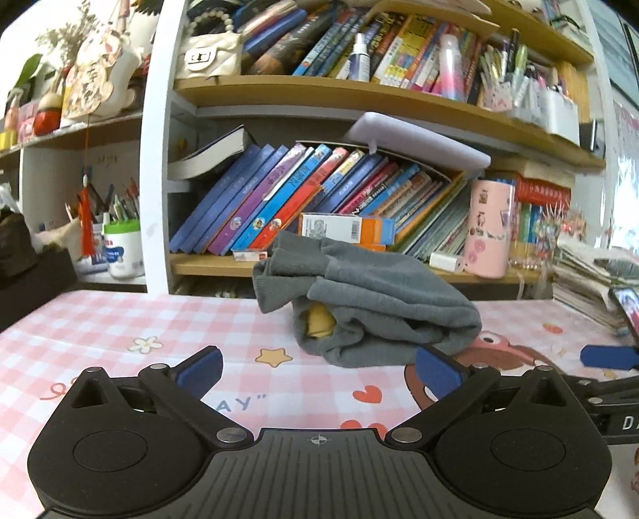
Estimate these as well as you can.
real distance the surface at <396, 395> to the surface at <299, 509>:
211 millimetres
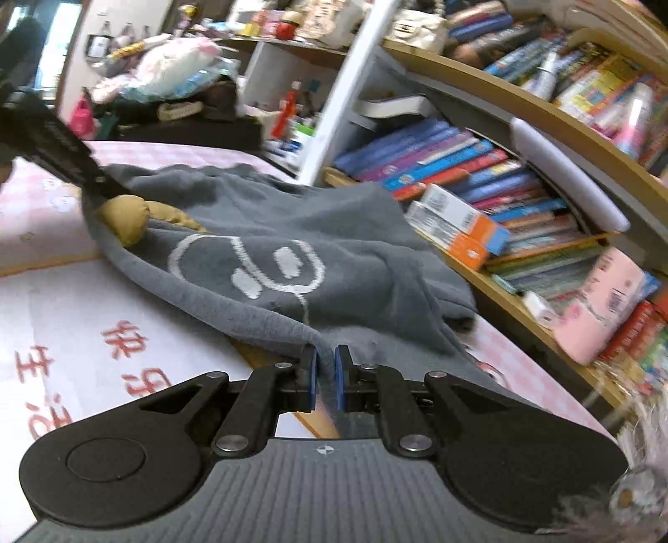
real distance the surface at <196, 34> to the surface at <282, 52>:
461 millimetres
